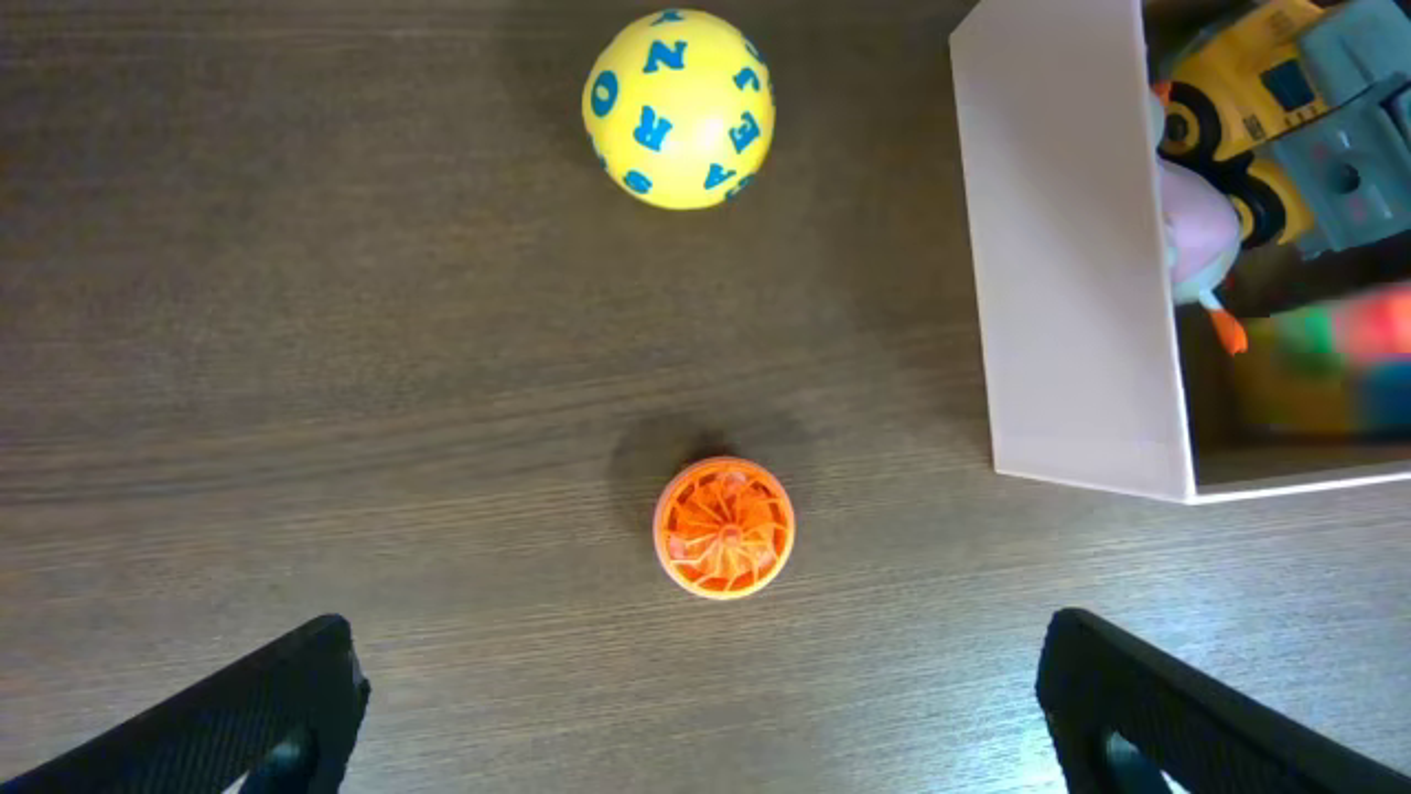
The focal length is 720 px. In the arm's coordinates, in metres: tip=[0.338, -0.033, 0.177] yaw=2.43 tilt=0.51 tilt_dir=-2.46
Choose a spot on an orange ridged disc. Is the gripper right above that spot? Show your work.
Orange ridged disc: at (722, 528)
Spot straight below the gripper: (658, 513)
Offset right in the picture ≈ 0.023 m
Offset up in the picture ≈ -0.005 m
Picture right, in the arm's axes = (cos(yaw), sin(yaw)) = (cos(2.43), sin(2.43)) = (-0.757, 0.653)
Picture up, in the arm's axes = (-sin(yaw), cos(yaw)) = (-0.653, -0.757)
Move = offset right * picture right + offset up * picture up = 0.023 * (-0.757, 0.653) + (-0.005) * (-0.653, -0.757) = (-0.014, 0.019) m
Goal = tip + move = (0.338, -0.033) + (-0.014, 0.019) = (0.324, -0.014) m
Length of the move = sqrt((-0.014)^2 + 0.019^2) = 0.024 m
Lined up (within 0.02 m)? 0.024 >= 0.02, so no
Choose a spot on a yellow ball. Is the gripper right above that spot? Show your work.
Yellow ball: at (677, 91)
Spot straight below the gripper: (658, 513)
Offset right in the picture ≈ 0.002 m
Offset up in the picture ≈ 0.135 m
Picture right, in the arm's axes = (cos(yaw), sin(yaw)) = (cos(2.43), sin(2.43)) = (-0.757, 0.653)
Picture up, in the arm's axes = (-sin(yaw), cos(yaw)) = (-0.653, -0.757)
Move = offset right * picture right + offset up * picture up = 0.002 * (-0.757, 0.653) + 0.135 * (-0.653, -0.757) = (-0.090, -0.101) m
Goal = tip + move = (0.338, -0.033) + (-0.090, -0.101) = (0.248, -0.134) m
Length of the move = sqrt((-0.090)^2 + (-0.101)^2) = 0.135 m
Lined up (within 0.02 m)? 0.135 >= 0.02, so no
